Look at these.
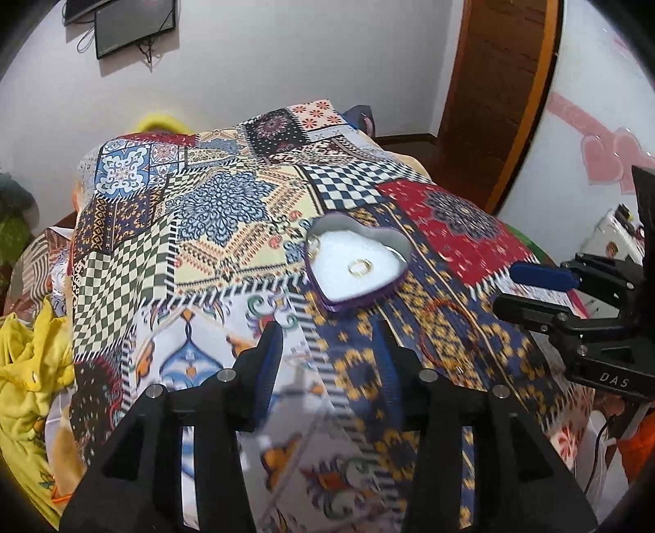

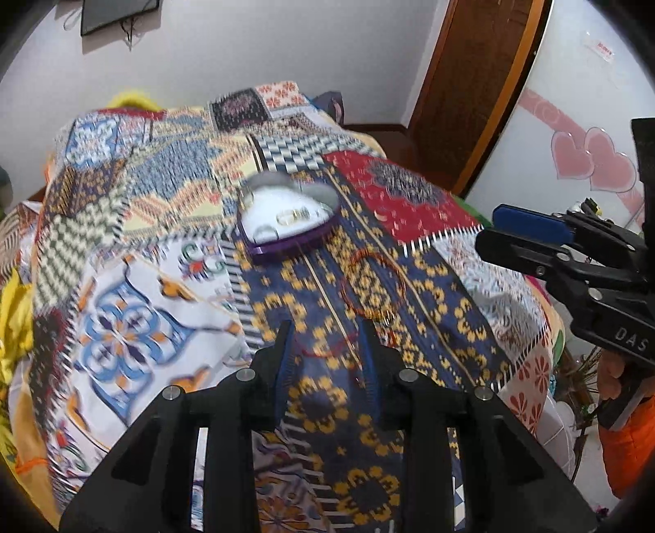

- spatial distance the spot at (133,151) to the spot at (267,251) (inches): 17
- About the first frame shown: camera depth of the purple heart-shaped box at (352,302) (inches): 8
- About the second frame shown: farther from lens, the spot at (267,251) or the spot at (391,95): spot at (391,95)
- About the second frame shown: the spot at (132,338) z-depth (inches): 5
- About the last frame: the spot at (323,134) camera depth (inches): 20
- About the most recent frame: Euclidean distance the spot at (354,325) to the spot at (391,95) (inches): 83
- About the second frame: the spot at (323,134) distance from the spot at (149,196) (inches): 16
